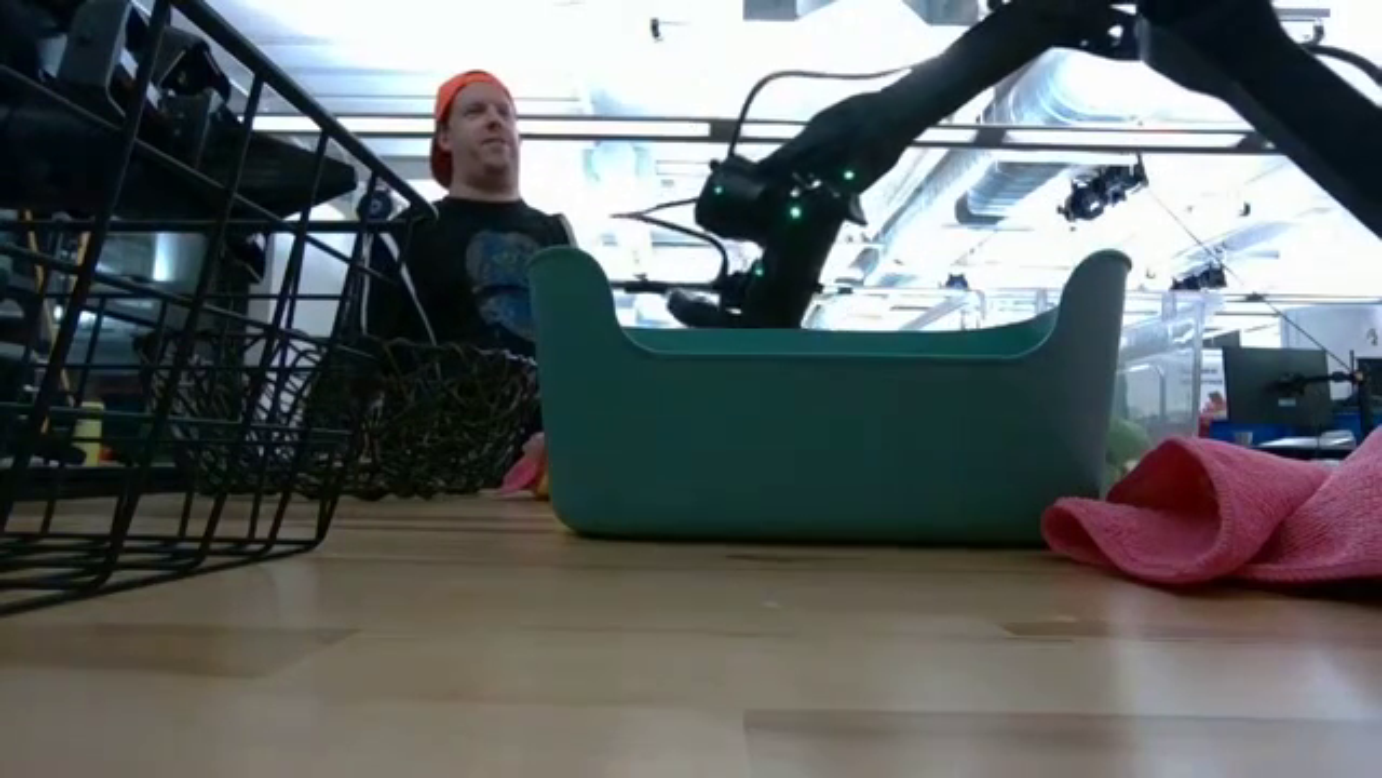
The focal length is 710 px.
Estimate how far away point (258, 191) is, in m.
0.383
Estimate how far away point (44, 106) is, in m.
0.366
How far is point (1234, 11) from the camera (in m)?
0.437
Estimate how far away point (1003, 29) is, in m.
0.524
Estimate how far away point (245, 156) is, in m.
0.388
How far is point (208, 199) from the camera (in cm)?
37.5
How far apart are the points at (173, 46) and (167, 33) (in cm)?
1.0
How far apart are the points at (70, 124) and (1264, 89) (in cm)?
67.9
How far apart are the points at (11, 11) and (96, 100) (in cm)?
14.0
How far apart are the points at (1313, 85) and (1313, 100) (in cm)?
0.9
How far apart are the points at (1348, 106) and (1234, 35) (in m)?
0.077
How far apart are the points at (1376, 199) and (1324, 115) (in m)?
0.058
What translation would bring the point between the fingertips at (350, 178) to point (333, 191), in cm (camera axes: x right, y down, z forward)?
-0.8, 0.9, -0.4
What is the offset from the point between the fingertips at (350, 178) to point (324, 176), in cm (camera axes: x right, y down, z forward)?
-1.0, 0.2, -1.0
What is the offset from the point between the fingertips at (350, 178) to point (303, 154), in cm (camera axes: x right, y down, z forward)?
-2.1, -1.0, -1.2
